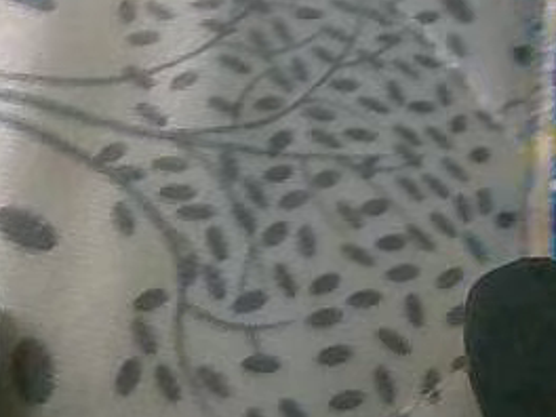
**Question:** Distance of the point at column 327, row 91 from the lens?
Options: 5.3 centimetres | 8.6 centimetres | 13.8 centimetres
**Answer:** 13.8 centimetres

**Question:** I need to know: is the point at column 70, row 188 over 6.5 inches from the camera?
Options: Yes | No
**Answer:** No

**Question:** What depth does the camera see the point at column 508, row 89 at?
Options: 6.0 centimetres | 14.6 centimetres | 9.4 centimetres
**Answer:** 14.6 centimetres

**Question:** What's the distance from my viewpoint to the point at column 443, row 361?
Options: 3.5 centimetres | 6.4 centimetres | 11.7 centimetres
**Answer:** 11.7 centimetres

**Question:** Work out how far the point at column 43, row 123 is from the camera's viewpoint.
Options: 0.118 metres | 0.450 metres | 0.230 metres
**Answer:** 0.118 metres

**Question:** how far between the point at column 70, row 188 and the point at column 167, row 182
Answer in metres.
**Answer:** 0.014 metres

